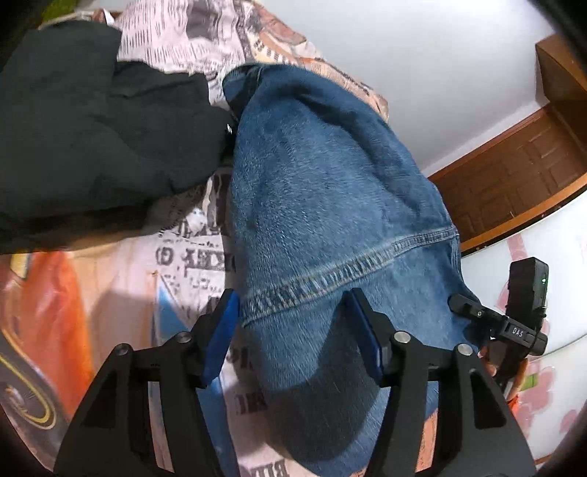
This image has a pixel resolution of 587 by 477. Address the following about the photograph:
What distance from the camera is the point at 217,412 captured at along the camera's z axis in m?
0.102

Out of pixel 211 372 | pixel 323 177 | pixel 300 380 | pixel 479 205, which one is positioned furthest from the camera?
pixel 479 205

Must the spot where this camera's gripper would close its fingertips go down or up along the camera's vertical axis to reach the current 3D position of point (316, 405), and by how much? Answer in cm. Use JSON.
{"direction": "down", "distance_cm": 5.2}

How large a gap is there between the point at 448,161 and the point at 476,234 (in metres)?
0.747

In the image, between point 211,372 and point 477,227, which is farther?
point 477,227

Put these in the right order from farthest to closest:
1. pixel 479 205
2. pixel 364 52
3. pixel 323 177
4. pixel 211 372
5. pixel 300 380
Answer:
pixel 479 205, pixel 364 52, pixel 323 177, pixel 300 380, pixel 211 372

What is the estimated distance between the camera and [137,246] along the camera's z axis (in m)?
0.131

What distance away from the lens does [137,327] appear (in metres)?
0.106

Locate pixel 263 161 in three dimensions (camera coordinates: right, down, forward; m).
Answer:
(-0.018, -0.044, 0.125)

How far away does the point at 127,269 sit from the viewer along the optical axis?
11.9cm

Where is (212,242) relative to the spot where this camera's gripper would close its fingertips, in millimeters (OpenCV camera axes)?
(-57, -31, 21)

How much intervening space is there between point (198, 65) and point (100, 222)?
23.4 centimetres

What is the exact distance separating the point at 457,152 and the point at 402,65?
1107 millimetres

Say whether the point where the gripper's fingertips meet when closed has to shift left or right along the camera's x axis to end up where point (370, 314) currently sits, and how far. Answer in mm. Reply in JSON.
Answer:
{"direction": "right", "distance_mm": 33}

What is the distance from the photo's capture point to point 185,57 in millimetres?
204

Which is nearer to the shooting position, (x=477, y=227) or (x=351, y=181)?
(x=351, y=181)

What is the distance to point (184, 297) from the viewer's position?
12.6 cm

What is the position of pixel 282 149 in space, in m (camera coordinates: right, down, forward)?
(-0.007, -0.050, 0.123)

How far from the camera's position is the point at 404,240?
15.5cm

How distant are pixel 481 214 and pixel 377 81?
130.9cm

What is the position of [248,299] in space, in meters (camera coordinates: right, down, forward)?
(-0.023, 0.032, 0.111)

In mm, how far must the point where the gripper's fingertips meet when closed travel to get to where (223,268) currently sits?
51

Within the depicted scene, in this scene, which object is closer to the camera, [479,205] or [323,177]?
[323,177]

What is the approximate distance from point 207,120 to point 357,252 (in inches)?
5.04

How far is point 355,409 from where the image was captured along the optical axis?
0.090 m

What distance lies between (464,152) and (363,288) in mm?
2224

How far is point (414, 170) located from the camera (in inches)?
6.39
